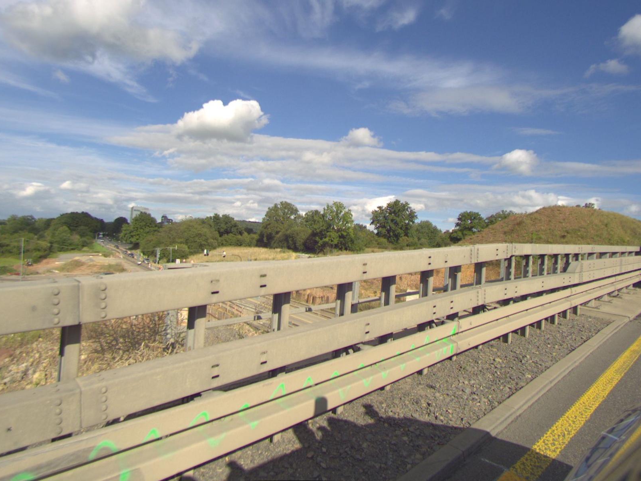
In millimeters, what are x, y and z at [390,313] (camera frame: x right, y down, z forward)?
(7213, 7230, 41731)

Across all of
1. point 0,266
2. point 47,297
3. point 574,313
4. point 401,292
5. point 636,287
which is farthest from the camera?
point 0,266

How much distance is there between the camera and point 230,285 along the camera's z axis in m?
73.3

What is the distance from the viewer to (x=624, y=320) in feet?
24.0

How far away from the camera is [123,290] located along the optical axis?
2169 inches

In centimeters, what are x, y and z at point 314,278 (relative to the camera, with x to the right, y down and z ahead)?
(-122, 670, 7349)

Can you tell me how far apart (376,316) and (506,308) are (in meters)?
32.4

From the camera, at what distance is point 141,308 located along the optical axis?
48.5 meters

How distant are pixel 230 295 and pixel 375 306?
19.1m

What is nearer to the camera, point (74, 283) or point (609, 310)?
point (609, 310)

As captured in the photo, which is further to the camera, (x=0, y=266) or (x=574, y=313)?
(x=0, y=266)

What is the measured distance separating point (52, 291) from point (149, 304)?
14111mm

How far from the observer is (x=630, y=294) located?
10910 millimetres

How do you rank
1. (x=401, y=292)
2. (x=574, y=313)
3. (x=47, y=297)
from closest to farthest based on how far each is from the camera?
(x=401, y=292) → (x=574, y=313) → (x=47, y=297)

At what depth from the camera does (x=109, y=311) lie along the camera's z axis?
46163 mm

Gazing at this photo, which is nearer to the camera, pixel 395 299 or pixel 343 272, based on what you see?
pixel 395 299

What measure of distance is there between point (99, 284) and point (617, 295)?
5698cm

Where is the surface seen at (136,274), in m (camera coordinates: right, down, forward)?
(-36.17, 6.38, 75.83)

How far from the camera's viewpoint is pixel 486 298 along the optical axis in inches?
1722

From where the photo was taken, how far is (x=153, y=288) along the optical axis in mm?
60816

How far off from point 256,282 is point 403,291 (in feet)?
216

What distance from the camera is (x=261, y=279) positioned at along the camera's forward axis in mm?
70752

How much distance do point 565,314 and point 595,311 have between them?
3.17ft
